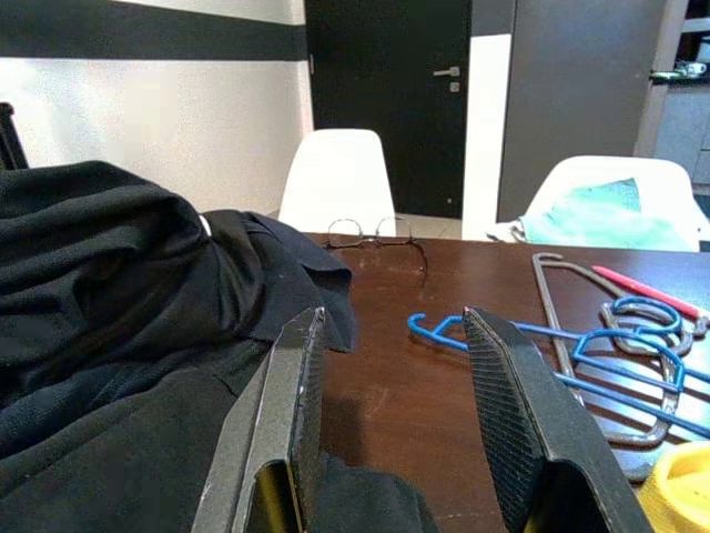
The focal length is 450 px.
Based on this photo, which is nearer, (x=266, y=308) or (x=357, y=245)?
(x=266, y=308)

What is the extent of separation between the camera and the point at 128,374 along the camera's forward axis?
0.195 meters

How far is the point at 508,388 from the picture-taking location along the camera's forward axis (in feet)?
0.266

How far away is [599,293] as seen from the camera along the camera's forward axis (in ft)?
1.672

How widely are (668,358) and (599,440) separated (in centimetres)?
39.4

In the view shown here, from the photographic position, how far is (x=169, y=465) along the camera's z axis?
17.8cm

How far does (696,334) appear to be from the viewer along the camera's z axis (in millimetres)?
421

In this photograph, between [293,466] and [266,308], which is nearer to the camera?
[293,466]

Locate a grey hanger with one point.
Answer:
[556,321]

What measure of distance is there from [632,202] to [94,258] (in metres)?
1.027

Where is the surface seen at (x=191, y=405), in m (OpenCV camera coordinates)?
(-0.070, 0.063, 0.199)

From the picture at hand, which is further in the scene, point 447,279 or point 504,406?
point 447,279

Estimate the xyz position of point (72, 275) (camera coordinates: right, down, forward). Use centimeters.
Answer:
(-11.1, 0.5, 18.0)

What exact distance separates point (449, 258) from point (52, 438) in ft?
1.728

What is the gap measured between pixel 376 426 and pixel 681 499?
0.637ft

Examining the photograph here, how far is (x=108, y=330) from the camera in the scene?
19.1 cm

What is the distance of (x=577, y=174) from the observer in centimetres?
101.5

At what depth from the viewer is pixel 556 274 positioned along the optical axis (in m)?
0.562
